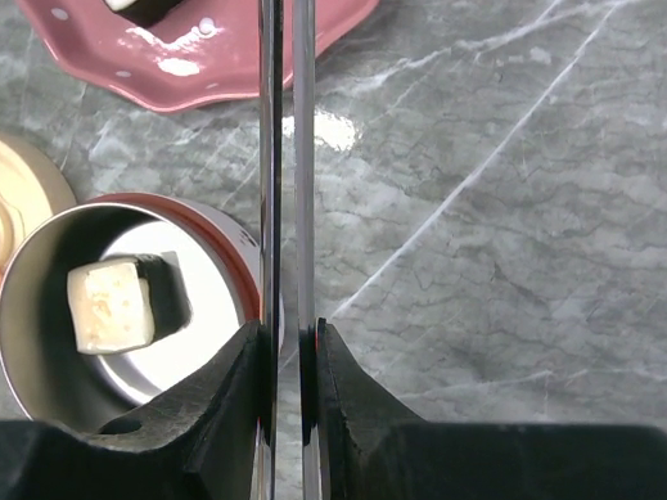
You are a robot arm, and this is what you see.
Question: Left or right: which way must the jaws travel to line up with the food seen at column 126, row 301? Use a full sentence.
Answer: In this image, the food seen at column 126, row 301 sits on the gripper's left.

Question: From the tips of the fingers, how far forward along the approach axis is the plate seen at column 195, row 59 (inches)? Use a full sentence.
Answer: In the pointing direction, the distance still to close between the jaws and the plate seen at column 195, row 59 is 5.4 inches.

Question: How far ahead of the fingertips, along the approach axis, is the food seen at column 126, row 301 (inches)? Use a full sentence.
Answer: To be level with the food seen at column 126, row 301, the gripper must still advance 2.0 inches.

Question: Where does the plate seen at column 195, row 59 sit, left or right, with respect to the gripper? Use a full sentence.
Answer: With the gripper as reference, the plate seen at column 195, row 59 sits to the left.

